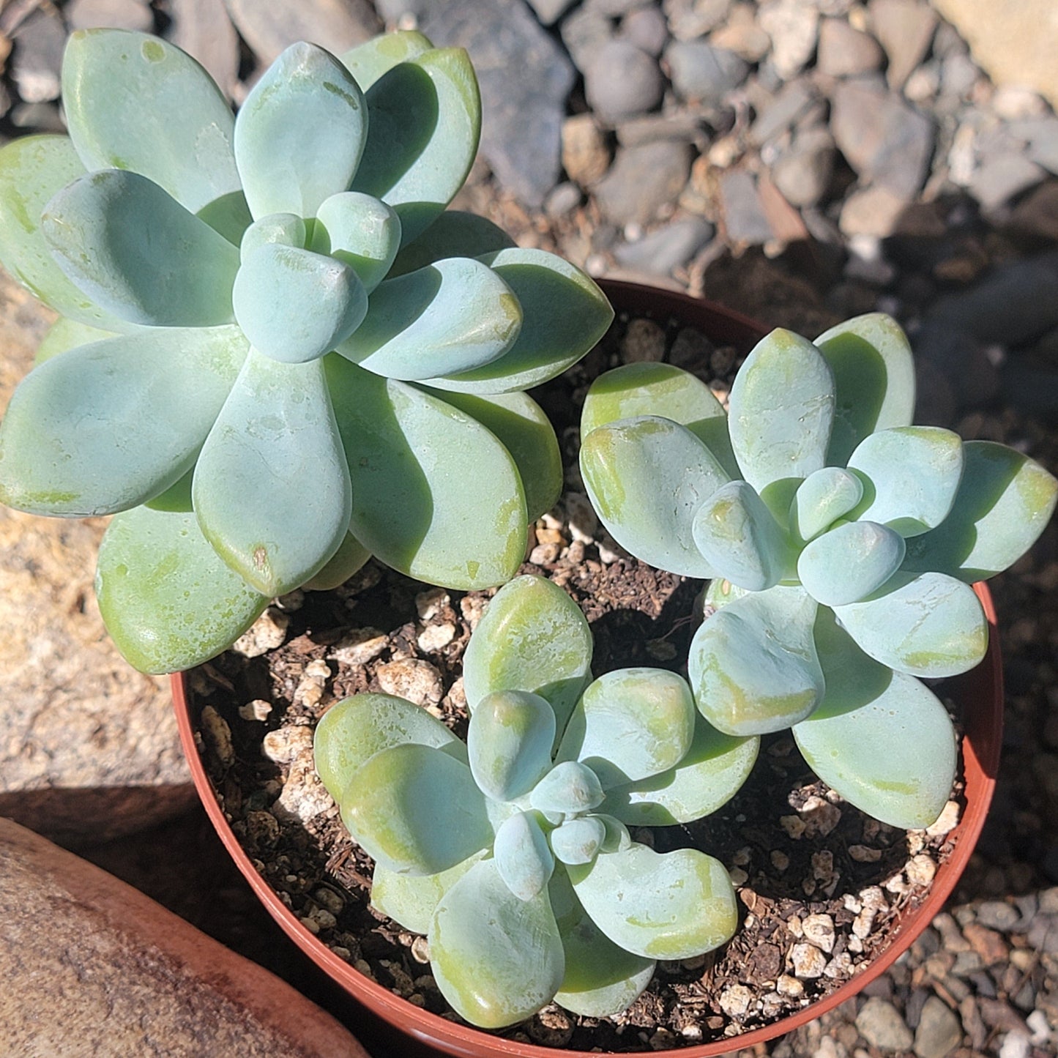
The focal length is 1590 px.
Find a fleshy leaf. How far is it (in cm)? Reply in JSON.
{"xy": [275, 476], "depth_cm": 19.6}
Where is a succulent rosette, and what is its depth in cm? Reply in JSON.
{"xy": [537, 818], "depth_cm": 20.3}
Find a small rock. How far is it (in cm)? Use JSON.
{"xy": [622, 81], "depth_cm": 35.5}
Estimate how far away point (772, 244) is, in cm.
35.6
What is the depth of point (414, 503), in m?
0.21
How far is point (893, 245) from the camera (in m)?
0.36
